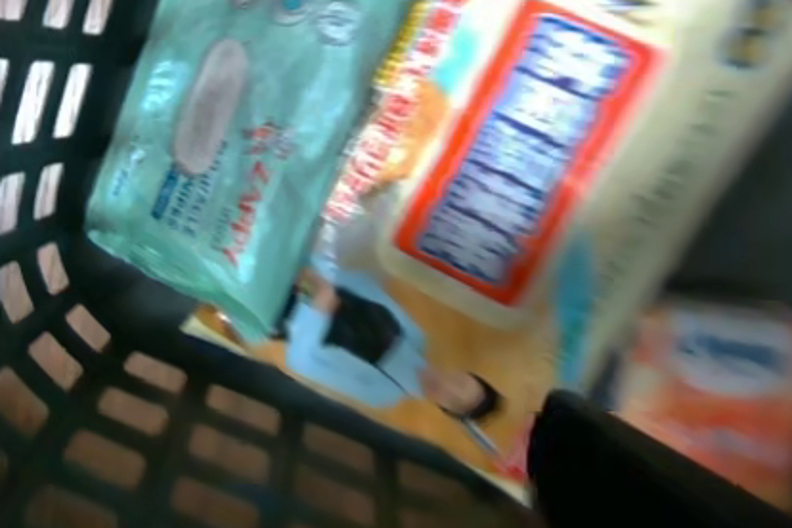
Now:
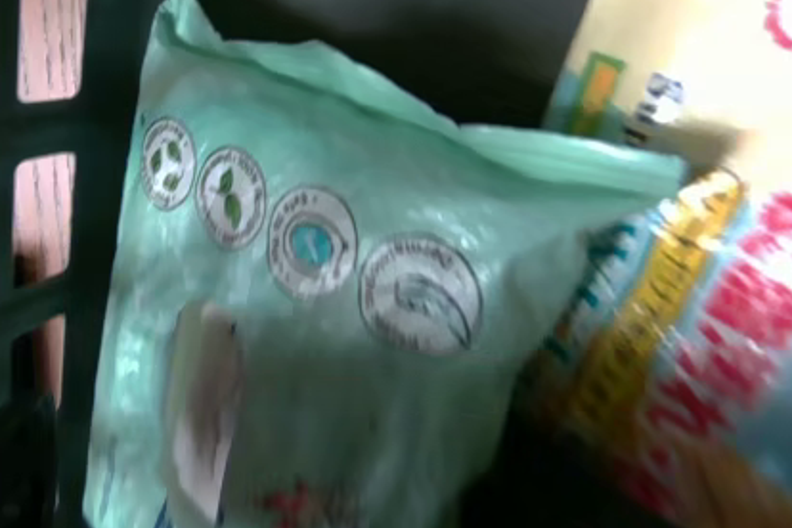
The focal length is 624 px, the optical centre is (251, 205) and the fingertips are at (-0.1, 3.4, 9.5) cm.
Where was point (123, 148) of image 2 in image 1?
out of view
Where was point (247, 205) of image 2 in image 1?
out of view
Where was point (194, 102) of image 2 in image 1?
out of view
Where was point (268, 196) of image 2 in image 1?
out of view
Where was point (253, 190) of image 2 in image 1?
out of view
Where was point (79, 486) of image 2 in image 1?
[78, 186]
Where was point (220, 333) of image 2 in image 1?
[233, 49]
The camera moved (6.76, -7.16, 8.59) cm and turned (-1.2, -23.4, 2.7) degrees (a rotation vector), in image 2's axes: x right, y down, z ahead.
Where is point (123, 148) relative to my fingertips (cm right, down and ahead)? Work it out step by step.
In image 1: out of view, so can't triangulate
Estimated depth ≈ 12.0 cm
Right of the camera = (x - centre x) · depth / focal length = (123 - 251) · 12.0 / 624 = -2.5 cm
Down from the camera = (y - centre y) · depth / focal length = (148 - 205) · 12.0 / 624 = -1.1 cm
From the fingertips = (right, down, depth) - fingertips = (-2.5, -1.1, 12.0) - (-0.1, 3.4, 9.5) = (-2.4, -4.5, 2.5) cm
Between the fingers? no
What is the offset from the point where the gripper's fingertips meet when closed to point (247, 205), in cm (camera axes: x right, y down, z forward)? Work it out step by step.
In image 1: out of view, so can't triangulate
Estimated depth ≈ 8.0 cm
Right of the camera = (x - centre x) · depth / focal length = (247 - 251) · 8.0 / 624 = -0.1 cm
Down from the camera = (y - centre y) · depth / focal length = (205 - 205) · 8.0 / 624 = 0.0 cm
From the fingertips = (right, down, depth) - fingertips = (-0.1, 0.0, 8.0) - (-0.1, 3.4, 9.5) = (0.0, -3.4, -1.5) cm
Between the fingers? no
